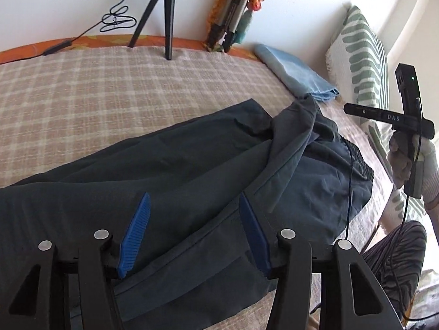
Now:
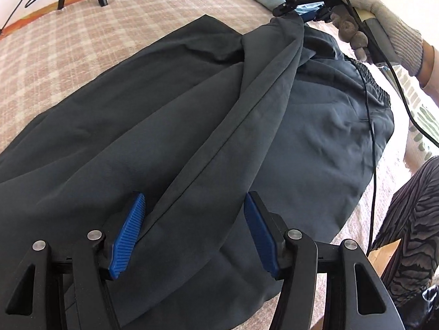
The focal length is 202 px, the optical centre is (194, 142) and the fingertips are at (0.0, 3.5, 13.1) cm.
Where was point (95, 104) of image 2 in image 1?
[176, 145]
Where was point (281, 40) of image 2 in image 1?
[298, 124]
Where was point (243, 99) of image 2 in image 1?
[270, 166]
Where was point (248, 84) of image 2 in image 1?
[274, 156]
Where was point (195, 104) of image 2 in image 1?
[241, 165]
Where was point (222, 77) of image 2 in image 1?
[258, 148]
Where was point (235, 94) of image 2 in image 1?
[264, 162]
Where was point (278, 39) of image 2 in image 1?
[295, 123]
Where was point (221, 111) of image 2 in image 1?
[257, 172]
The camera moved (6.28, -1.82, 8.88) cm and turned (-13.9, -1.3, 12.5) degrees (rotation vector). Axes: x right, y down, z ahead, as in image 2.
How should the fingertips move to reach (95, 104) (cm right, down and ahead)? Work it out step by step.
Match in image 1: (176, 145)
Lens distortion: too large to triangulate
Depth: about 15.7 cm
Right of the camera: about -8.5 cm
Down from the camera: about -3.3 cm
From the fingertips = (right, down, depth) - fingertips = (-8.5, -3.3, 15.7) - (0.0, 3.5, 13.1) = (-8.5, -6.8, 2.6) cm
If I closed now, would that point be between the fingertips? no
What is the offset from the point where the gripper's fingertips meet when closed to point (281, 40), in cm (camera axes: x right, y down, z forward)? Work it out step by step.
Match in image 1: (298, 124)
Lens distortion: large, but it has little effect on this depth
With the camera's turn undone = (298, 124) rotated by (13.9, 1.3, -12.5) degrees = (299, 47)
Disparity in x = 299 - 281 = 18 px
Pixels from centre = 299 - 194 = 105 px
Depth = (focal length * move right - pixels from centre * move ahead) / disparity = (202 * 6.28 - 105 * 8.88) / 18 = (1268.56 - 932.4) / 18 = 336.16 / 18 = 18.7 cm
Right of the camera: about 9.6 cm
Down from the camera: about -11.1 cm
From the fingertips = (right, down, depth) - fingertips = (9.6, -11.1, 18.7) - (0.0, 3.5, 13.1) = (9.6, -14.6, 5.6) cm
If I closed now, would that point be between the fingertips? no
